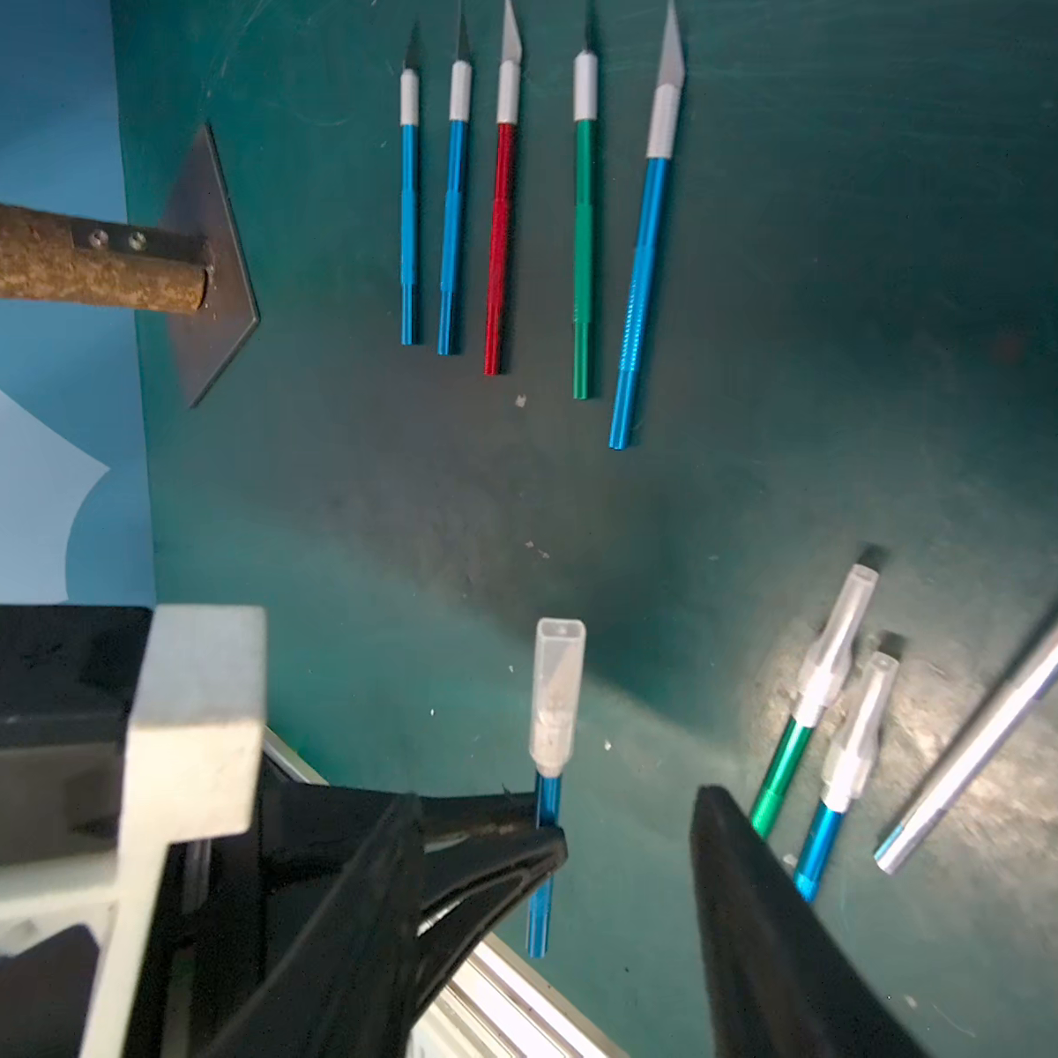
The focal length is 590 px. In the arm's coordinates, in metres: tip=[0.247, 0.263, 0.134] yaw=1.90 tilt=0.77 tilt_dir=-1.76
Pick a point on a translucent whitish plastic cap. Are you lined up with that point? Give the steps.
Translucent whitish plastic cap: pixel (560, 637)
Where the gripper would land if lowered vertically: (800, 634)
Offset right in the picture ≈ -0.032 m
Offset up in the picture ≈ 0.013 m
Picture right, in the arm's axes = (cos(yaw), sin(yaw)) = (cos(1.90), sin(1.90)) = (-0.323, 0.946)
Picture up, in the arm's axes = (-sin(yaw), cos(yaw)) = (-0.946, -0.323)
Move = offset right · picture right + offset up · picture up = -0.032 · (-0.323, 0.946) + 0.013 · (-0.946, -0.323) = (-0.002, -0.034) m
Goal = tip + move = (0.247, 0.263) + (-0.002, -0.034) = (0.245, 0.229) m
Length of the move = √((-0.002)² + (-0.034)²) = 0.034 m
Lined up (within 0.02 m)? 0.034 ≥ 0.02, so no
